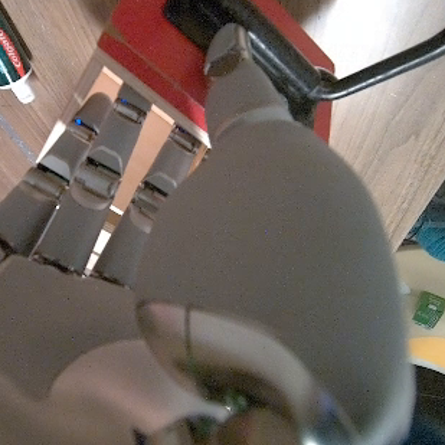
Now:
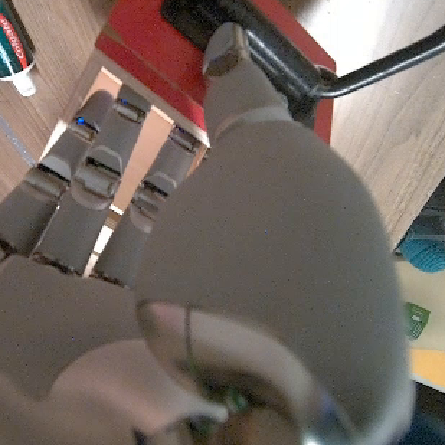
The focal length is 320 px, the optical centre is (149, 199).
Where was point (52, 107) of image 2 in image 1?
[52, 110]
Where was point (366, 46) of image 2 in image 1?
[364, 48]
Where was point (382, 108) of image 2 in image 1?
[380, 110]
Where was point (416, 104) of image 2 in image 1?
[414, 106]
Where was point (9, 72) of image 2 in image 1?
[7, 81]
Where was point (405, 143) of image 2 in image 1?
[404, 144]
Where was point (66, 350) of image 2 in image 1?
on the gripper
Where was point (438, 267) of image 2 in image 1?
out of view
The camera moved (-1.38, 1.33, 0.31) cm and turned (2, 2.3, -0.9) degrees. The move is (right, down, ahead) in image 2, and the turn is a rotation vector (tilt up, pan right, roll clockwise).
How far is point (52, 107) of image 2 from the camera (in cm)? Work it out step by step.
In image 1: (52, 110)
Lens distortion: small, but non-square pixels can throw off triangulation
Depth ≈ 35.2 cm
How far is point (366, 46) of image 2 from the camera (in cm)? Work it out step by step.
In image 1: (364, 48)
Lens distortion: small, but non-square pixels can throw off triangulation
Depth ≈ 20.2 cm
